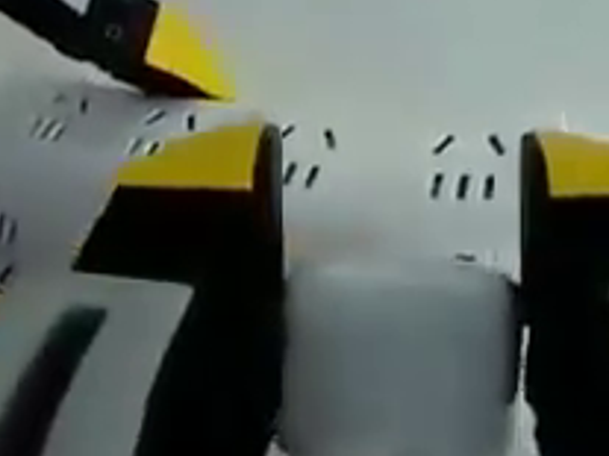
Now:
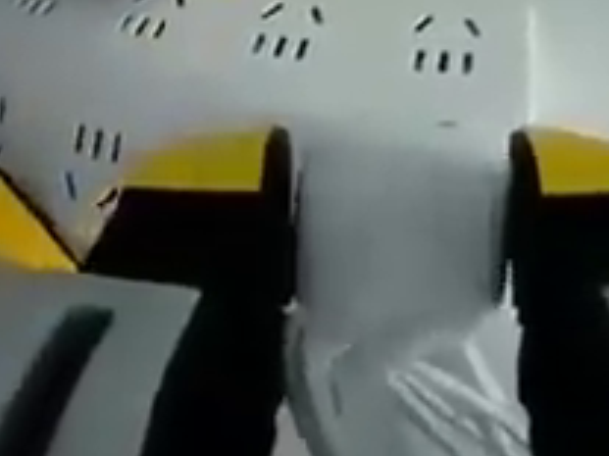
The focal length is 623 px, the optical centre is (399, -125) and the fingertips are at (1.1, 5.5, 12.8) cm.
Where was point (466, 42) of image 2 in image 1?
[488, 162]
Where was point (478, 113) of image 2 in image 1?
[499, 240]
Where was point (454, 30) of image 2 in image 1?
[475, 150]
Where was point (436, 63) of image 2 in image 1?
[455, 188]
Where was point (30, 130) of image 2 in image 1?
[37, 251]
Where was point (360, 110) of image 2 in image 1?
[371, 232]
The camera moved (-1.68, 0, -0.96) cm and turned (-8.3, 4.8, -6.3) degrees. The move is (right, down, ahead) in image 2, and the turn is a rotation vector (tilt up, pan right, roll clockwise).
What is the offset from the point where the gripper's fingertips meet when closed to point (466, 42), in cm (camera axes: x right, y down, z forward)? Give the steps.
Match in image 1: (488, 162)
Lens distortion: large, but it mostly cancels out here
With the camera's turn undone = (488, 162) rotated by (8.3, -4.8, 6.3) degrees = (407, 62)
Shift in x = 407 - 466 = -59 px
Pixels from centre = 407 - 399 = 8 px
Depth = (focal length * move right - pixels from centre * move ahead) / shift = (623 * (-1.68) - 8 * (-0.96)) / (-59) = (-1046.64 - (-7.68)) / (-59) = -1038.96 / (-59) = 17.6 cm
Right of the camera: about 1.9 cm
Down from the camera: about 4.9 cm
From the fingertips = (right, down, depth) - fingertips = (1.9, 4.9, 17.6) - (1.1, 5.5, 12.8) = (0.8, -0.6, 4.8) cm
Is that point where the fingertips would close? no
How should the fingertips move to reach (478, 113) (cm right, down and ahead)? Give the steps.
Match in image 1: (499, 240)
Lens distortion: large, but it mostly cancels out here
With the camera's turn undone = (499, 240) rotated by (8.3, -4.8, 6.3) degrees = (408, 131)
Shift in x = 408 - 478 = -70 px
Pixels from centre = 408 - 399 = 9 px
Depth = (focal length * move right - pixels from centre * move ahead) / shift = (623 * (-1.68) - 9 * (-0.96)) / (-70) = (-1046.64 - (-8.64)) / (-70) = -1038 / (-70) = 14.8 cm
Right of the camera: about 2.0 cm
Down from the camera: about 6.0 cm
From the fingertips = (right, down, depth) - fingertips = (2.0, 6.0, 14.8) - (1.1, 5.5, 12.8) = (0.9, 0.5, 2.0) cm
Is that point where the fingertips would close? no
